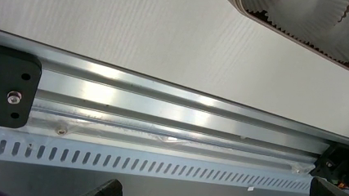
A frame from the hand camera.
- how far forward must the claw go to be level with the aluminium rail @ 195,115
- 16.3 cm.
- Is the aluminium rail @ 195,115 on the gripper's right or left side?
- Left.
